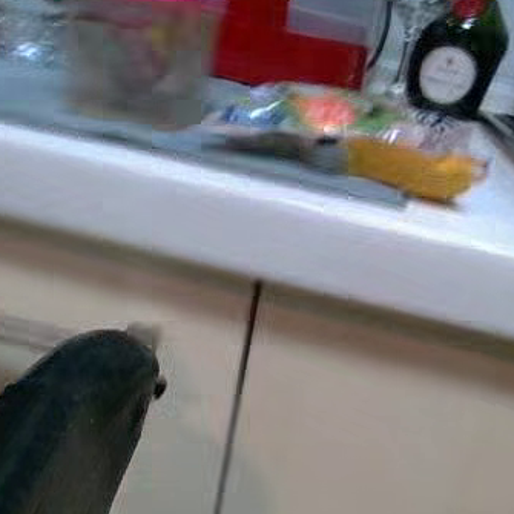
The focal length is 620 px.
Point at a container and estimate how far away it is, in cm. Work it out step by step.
Pixel: (140, 37)
Edges: (66, 34), (211, 61)
Size in the image = sqrt((211 - 66)**2 + (61 - 34)**2) = 147 px
Actual size ~ 6.8 cm
Depth = focal length * actual size / size in the image = 620 * 6.8 / 147 = 28.7 cm
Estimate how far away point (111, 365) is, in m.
0.09
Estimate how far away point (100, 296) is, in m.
0.29
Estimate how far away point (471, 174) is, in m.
0.26
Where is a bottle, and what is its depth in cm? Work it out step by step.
Pixel: (461, 48)
Edges: (437, 20), (503, 51)
Size in the image = sqrt((503 - 437)**2 + (51 - 20)**2) = 73 px
Actual size ~ 7.5 cm
Depth = focal length * actual size / size in the image = 620 * 7.5 / 73 = 63.7 cm
